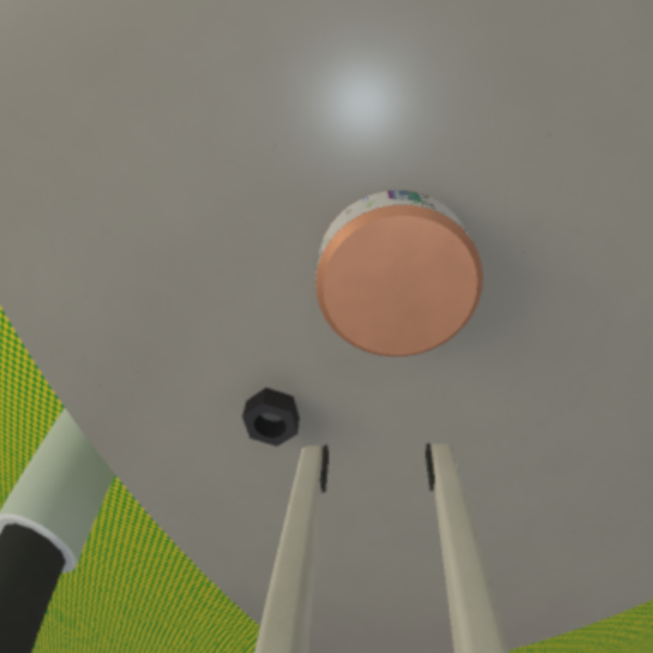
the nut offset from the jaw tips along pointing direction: 13.8cm
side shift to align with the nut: left: 7.2cm
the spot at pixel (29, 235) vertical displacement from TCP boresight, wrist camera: up: 2.7cm
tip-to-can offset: right: 1.2cm / up: 1.3cm / forward: 11.0cm
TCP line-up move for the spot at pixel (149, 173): left: 12.2cm / up: 6.0cm
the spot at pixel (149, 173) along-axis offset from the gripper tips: 13.9cm
